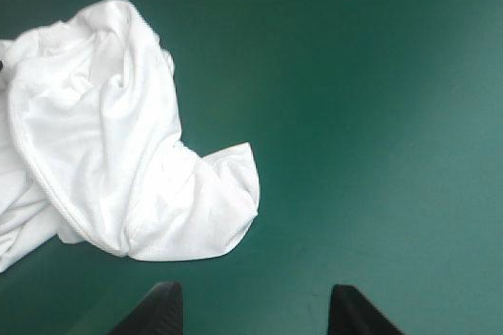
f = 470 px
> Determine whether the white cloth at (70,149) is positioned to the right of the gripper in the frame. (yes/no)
No.
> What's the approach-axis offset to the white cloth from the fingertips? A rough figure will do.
Approximately 283 mm.
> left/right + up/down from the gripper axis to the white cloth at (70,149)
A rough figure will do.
Left: 154 mm and down: 33 mm.
